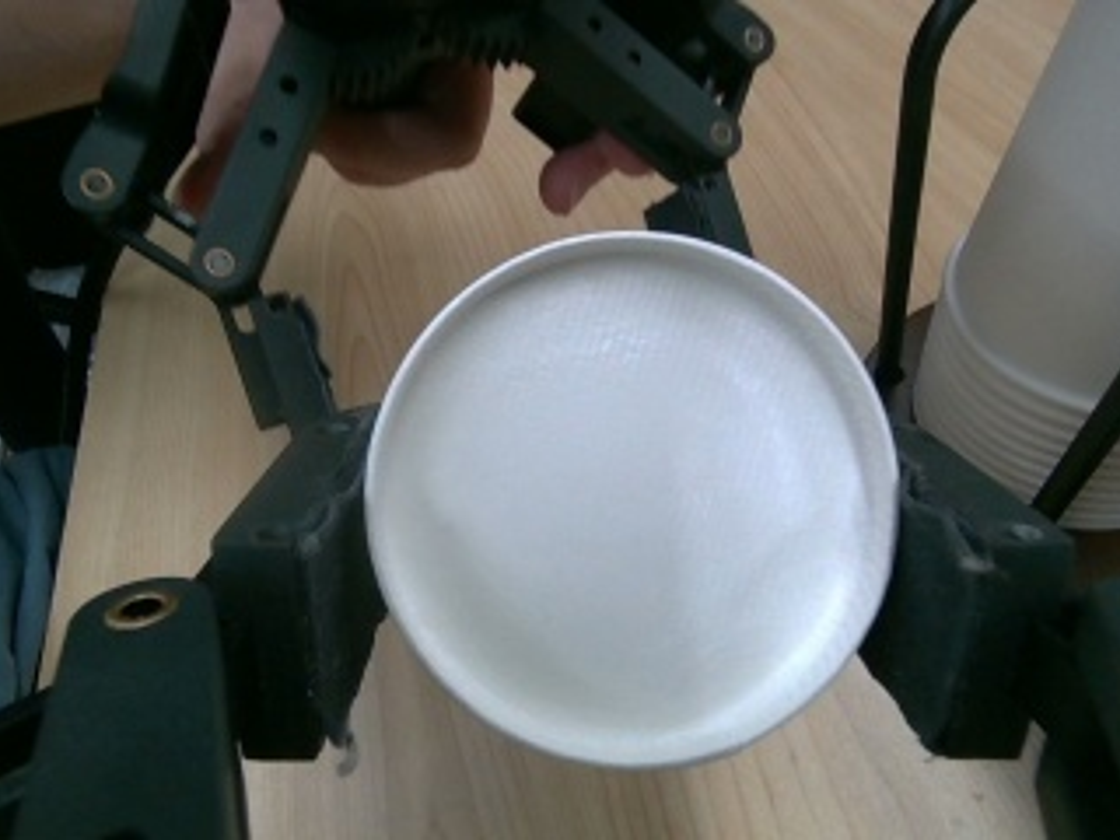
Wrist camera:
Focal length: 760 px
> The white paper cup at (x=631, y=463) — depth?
About 82 millimetres from the camera.
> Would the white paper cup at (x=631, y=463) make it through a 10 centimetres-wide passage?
Yep.
